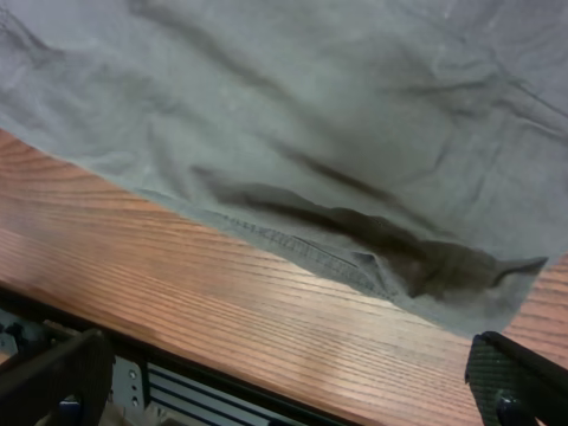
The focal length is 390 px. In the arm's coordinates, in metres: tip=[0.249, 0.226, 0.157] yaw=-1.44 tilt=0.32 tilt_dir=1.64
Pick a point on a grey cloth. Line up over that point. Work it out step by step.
Grey cloth: pixel (413, 140)
Going straight down, the gripper lands at: (375, 166)
Gap right in the picture ≈ 0.021 m
Gap up in the picture ≈ 0.018 m
Picture right, in the arm's axes = (cos(yaw), sin(yaw)) = (cos(-1.44), sin(-1.44)) = (0.130, -0.991)
Picture up, in the arm's axes = (-sin(yaw), cos(yaw)) = (0.991, 0.130)
Move = gap right × picture right + gap up × picture up = 0.021 × (0.130, -0.991) + 0.018 × (0.991, 0.130) = (0.021, -0.018) m
Goal = tip + move = (0.249, 0.226) + (0.021, -0.018) = (0.270, 0.208) m
Distance to move = √(0.021² + (-0.018)²) = 0.028 m
Lined up to begin with (within 0.02 m)? 0.028 ≥ 0.02, so no
